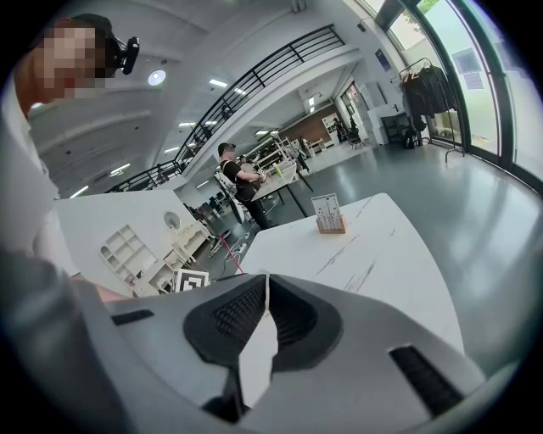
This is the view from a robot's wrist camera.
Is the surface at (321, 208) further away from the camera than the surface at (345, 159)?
no

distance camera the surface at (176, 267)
approximately 2.81 meters

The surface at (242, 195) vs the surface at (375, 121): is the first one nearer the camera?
yes

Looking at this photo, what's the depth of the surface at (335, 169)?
approximately 2.99 meters

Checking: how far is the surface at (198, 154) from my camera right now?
approximately 4.17 meters

